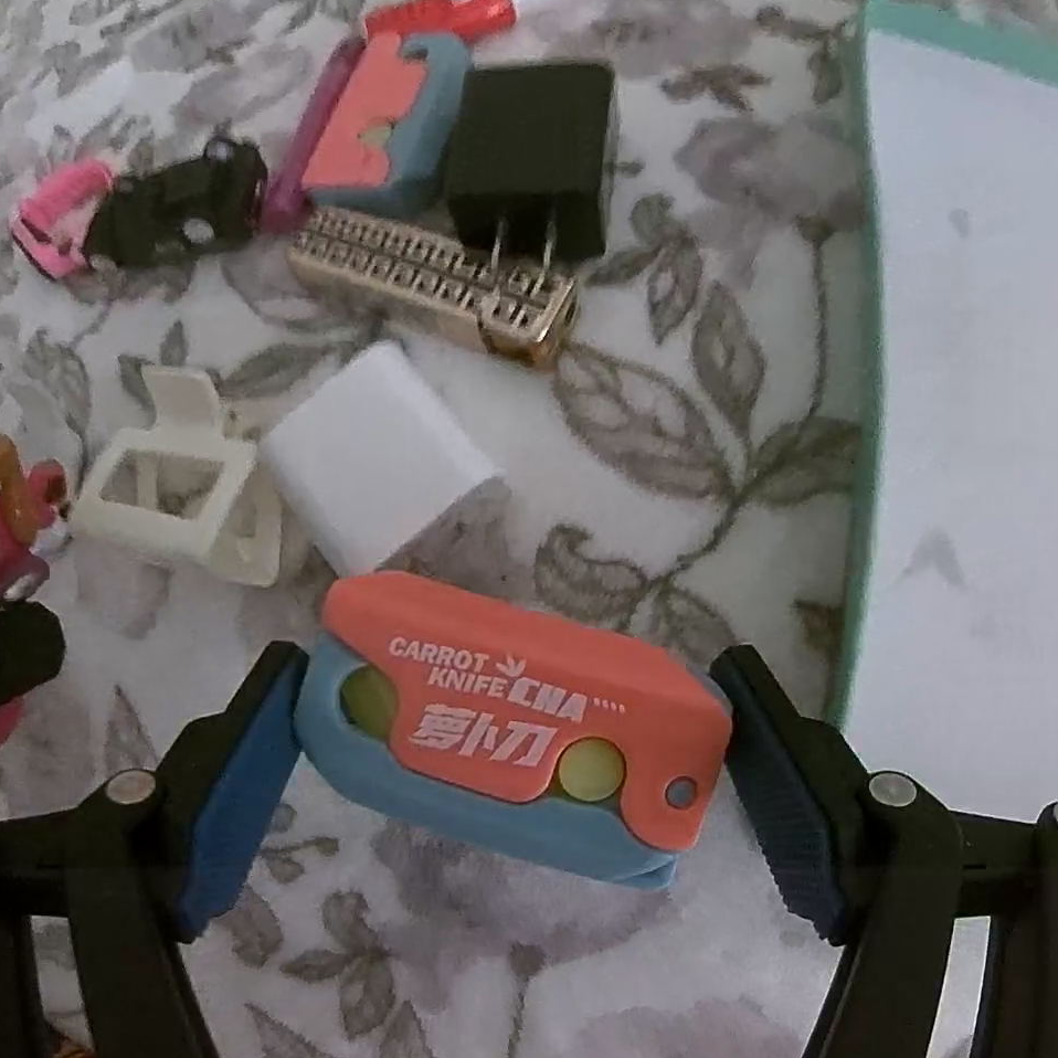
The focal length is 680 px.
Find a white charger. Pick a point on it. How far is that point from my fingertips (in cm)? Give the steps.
Where the fingertips would meet: pixel (508, 656), depth ≈ 12.9 cm
White charger: pixel (371, 462), depth ≈ 14.2 cm
Ahead = object depth - fingertip depth = 14.2 - 12.9 = 1.3 cm
Right of the fingertips ≈ -2.9 cm
Down from the fingertips ≈ -3.8 cm
Distance = √(ahead² + right² + down²) = √(1.3² + (-2.9)² + (-3.8)²) = 5.0 cm
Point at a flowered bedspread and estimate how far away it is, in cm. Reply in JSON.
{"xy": [390, 975], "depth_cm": 13.2}
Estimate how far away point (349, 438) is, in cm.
14.4
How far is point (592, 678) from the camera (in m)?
0.101
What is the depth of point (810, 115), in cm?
17.5
